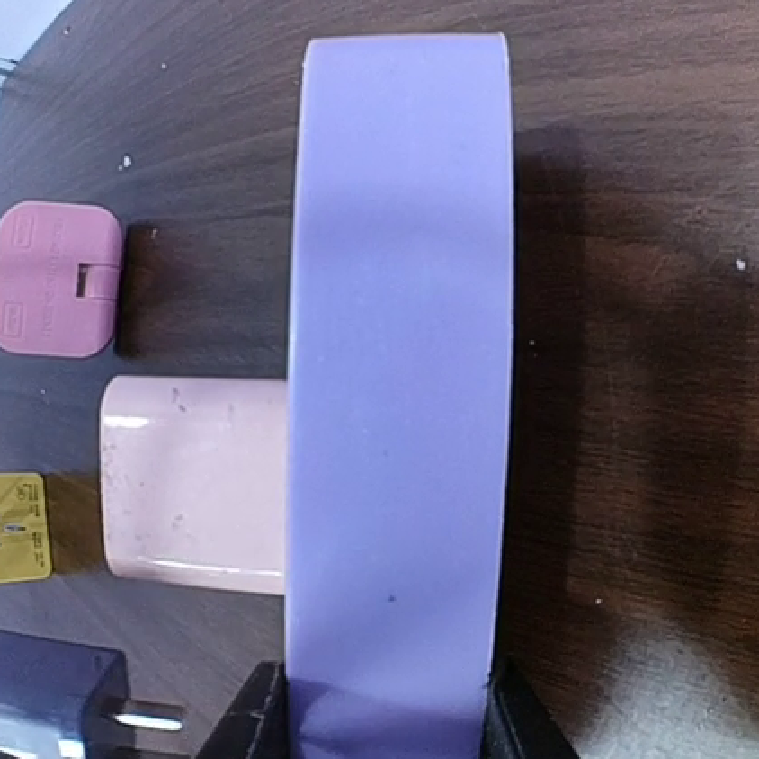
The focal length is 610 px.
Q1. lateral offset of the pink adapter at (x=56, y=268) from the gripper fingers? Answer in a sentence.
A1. The side-to-side move that centers the gripper on the pink adapter at (x=56, y=268) is 5.3 inches left.

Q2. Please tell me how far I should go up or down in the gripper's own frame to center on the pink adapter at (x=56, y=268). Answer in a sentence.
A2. In the gripper frame, the vertical correction needed to align with the pink adapter at (x=56, y=268) is 1.2 inches up.

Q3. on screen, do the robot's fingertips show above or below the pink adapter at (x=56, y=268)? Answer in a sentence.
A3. In the picture, the robot's fingertips are below the pink adapter at (x=56, y=268).

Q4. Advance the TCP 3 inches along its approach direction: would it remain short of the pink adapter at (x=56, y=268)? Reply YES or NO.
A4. YES

